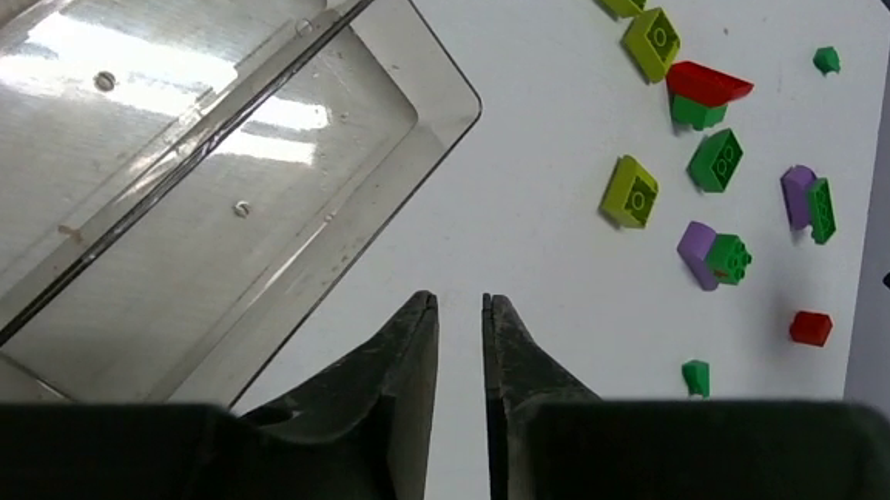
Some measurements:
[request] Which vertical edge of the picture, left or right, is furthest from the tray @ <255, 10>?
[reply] Right
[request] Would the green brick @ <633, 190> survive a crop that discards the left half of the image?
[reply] Yes
